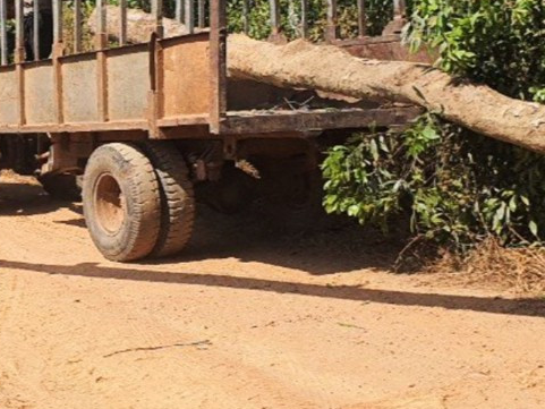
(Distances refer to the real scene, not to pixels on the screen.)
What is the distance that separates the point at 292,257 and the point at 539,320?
2464 mm

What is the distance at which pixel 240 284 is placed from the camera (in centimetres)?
723

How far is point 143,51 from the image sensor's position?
7.43 m

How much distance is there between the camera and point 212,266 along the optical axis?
784 cm

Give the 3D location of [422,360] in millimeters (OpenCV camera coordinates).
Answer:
(702, 736, 5454)

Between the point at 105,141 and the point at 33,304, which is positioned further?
the point at 105,141

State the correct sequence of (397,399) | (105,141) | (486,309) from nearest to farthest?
(397,399), (486,309), (105,141)

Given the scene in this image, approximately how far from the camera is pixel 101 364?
5.53 meters

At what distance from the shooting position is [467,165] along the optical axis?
734 cm

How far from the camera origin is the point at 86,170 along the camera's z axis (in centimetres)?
829

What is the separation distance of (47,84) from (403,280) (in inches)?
130

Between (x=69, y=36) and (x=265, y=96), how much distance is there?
1.64 metres

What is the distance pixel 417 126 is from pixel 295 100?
2.02 metres

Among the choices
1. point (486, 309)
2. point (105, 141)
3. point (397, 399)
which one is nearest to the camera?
point (397, 399)

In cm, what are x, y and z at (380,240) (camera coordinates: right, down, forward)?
(79, 26, 844)

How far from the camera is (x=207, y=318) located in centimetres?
632

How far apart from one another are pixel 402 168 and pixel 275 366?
2376mm

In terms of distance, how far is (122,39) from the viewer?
7.76 metres

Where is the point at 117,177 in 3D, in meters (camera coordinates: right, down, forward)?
(-1.08, -0.19, 7.80)

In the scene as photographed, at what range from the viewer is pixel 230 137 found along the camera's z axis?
745 cm

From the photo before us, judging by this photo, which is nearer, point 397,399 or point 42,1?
point 397,399

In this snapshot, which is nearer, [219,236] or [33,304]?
[33,304]

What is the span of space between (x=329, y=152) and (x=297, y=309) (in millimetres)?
1363
